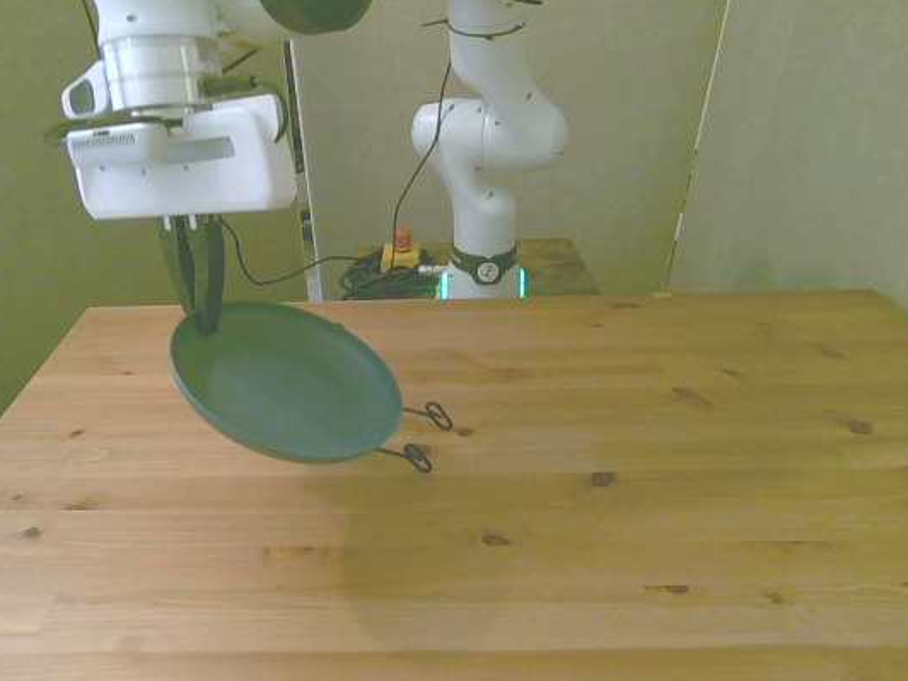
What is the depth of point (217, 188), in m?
0.501
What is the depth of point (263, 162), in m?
0.477
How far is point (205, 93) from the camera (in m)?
0.493
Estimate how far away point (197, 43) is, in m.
0.483
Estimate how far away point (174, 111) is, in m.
0.495
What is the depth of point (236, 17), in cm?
52.3
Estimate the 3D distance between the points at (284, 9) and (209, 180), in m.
0.136
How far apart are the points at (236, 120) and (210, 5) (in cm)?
11.4
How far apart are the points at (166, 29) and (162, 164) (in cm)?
9.6
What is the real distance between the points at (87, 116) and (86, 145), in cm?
2.7
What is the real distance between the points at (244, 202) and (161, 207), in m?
0.083
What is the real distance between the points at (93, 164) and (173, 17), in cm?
14.5
